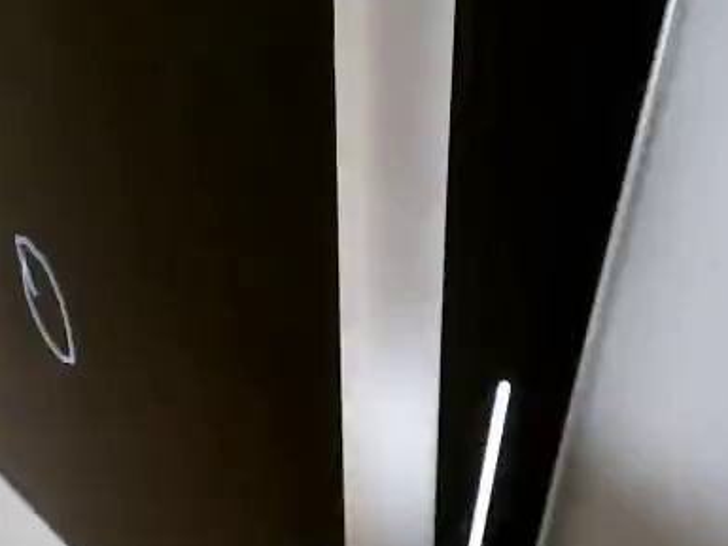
the spot at column 390, row 118 camera range (inches) = 2.4
proximity winner the spot at column 649, row 259 vs the spot at column 106, row 193 = spot at column 649, row 259
the spot at column 687, row 119 z distance from camera (inches) = 2.6
the spot at column 672, row 50 distance to camera (inches) = 2.6
measured distance the spot at column 390, row 118 to the spot at column 687, row 119 (inches) = 1.1
depth of the spot at column 687, row 237 (inches) = 2.7
the spot at column 662, row 53 depth value (inches) = 2.6
